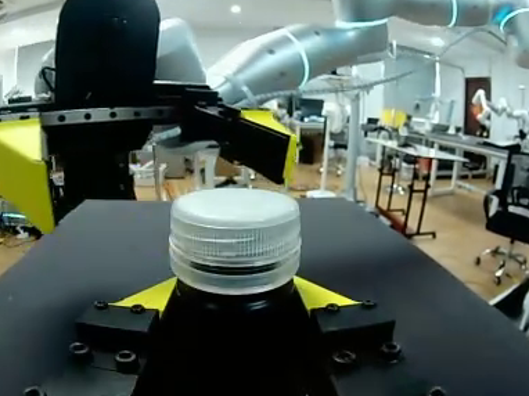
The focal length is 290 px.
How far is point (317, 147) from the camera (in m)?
4.32
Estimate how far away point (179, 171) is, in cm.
338.6
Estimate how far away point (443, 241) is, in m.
2.08
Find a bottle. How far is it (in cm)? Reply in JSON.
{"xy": [236, 316], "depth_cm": 8.4}
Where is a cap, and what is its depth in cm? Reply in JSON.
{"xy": [236, 238], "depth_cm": 8.2}
